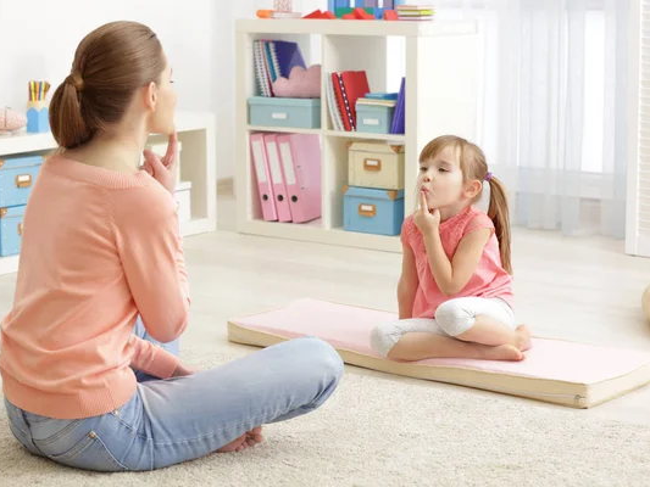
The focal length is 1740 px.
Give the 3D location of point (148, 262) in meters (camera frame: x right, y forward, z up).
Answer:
(-0.27, 2.68, -0.03)

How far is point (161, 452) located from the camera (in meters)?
2.90

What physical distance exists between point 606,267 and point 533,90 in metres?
1.12

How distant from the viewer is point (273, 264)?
558 cm

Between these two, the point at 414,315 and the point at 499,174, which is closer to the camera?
the point at 414,315

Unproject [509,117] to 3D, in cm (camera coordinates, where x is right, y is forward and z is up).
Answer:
(69, 654, 48)

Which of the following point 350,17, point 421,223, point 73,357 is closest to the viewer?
point 73,357

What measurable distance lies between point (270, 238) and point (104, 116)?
353 centimetres

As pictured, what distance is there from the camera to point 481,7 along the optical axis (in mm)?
6642

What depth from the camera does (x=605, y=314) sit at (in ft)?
15.2

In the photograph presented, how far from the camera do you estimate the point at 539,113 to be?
644 centimetres

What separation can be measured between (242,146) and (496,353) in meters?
2.74

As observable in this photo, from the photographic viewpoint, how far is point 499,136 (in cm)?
657

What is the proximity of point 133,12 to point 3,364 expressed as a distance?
418cm

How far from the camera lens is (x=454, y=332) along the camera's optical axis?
3.69 m

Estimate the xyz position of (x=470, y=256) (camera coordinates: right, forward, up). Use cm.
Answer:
(31, 376, -3)

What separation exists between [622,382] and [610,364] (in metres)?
0.11

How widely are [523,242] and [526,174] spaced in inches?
19.0

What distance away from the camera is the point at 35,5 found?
6292mm

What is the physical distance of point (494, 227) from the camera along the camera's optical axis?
3.95 metres

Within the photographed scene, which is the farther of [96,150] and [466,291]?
[466,291]

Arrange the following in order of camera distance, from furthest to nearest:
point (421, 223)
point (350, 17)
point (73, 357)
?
point (350, 17)
point (421, 223)
point (73, 357)

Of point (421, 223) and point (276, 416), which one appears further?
point (421, 223)
